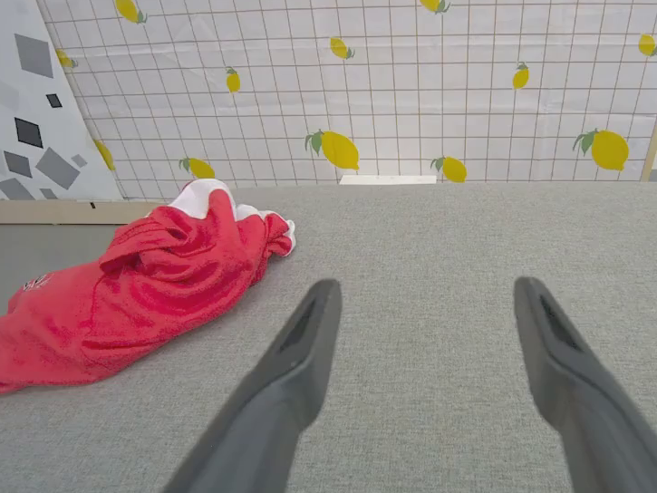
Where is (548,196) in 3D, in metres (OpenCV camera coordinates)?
(0.223, -0.053, 0.421)

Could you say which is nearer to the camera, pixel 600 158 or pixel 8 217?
pixel 600 158

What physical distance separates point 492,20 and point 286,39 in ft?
1.28

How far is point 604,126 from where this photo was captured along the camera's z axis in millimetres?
819

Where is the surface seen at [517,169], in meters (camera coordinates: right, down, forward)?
(0.410, -0.171, 0.912)

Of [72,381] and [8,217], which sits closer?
[72,381]

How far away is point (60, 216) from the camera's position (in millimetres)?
1293

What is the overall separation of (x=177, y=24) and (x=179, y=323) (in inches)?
31.51

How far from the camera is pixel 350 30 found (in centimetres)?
85.0

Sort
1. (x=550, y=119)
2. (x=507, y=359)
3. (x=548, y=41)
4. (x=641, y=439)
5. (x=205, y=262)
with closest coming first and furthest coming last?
(x=641, y=439), (x=507, y=359), (x=205, y=262), (x=548, y=41), (x=550, y=119)

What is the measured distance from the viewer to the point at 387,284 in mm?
330

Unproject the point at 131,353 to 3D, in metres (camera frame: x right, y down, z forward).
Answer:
(-0.126, 0.070, 0.307)

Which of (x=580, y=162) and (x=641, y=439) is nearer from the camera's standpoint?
(x=641, y=439)

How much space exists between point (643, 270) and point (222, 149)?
3.055 feet

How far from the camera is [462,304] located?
0.30 meters

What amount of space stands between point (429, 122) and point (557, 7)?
313mm

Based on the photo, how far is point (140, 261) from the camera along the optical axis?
1.065ft

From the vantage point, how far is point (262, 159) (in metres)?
1.05

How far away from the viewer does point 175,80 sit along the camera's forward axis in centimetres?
98.9

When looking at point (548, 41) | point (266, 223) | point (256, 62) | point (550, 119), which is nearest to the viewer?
point (266, 223)

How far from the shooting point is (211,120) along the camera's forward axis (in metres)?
1.02

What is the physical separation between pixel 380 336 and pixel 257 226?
134mm

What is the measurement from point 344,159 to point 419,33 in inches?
11.94
